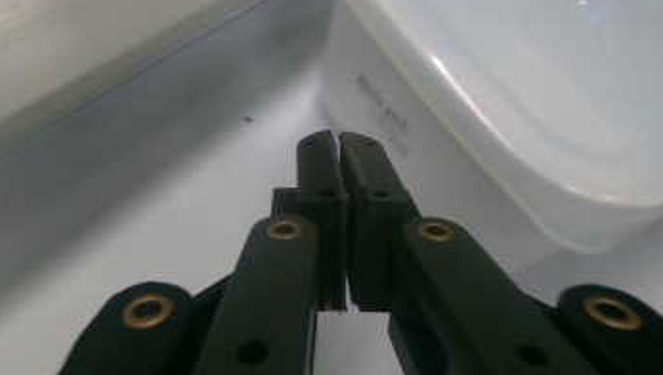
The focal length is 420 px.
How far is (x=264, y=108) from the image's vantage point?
164 mm

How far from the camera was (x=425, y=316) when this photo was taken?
72mm

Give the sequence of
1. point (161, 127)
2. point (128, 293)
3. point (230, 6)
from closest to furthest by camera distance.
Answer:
point (128, 293), point (161, 127), point (230, 6)

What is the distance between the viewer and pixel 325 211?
8.6cm

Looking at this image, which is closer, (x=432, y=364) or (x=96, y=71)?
(x=432, y=364)

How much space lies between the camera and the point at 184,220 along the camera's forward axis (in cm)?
13.5

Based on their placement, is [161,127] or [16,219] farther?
[161,127]

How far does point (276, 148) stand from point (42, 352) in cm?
9.5

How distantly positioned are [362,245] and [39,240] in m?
0.103

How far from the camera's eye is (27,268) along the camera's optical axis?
11.7 cm

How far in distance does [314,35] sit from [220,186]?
3.53 inches

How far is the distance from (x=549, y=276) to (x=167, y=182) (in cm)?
13.9

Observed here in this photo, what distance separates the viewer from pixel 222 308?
0.196 ft

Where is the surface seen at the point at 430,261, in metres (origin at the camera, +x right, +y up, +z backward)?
(0.016, -0.012, -0.070)

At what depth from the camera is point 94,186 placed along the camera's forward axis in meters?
0.134

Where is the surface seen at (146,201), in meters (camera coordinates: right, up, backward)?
(-0.062, -0.005, -0.135)

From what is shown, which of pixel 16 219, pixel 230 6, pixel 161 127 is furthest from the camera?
pixel 230 6

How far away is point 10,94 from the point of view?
127 millimetres

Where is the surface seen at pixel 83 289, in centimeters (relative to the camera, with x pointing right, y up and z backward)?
(-7.3, -3.0, -11.8)

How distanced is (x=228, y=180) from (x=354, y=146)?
55mm

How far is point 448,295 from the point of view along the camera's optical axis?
63mm

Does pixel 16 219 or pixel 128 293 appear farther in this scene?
pixel 16 219

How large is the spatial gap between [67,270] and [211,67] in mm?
93
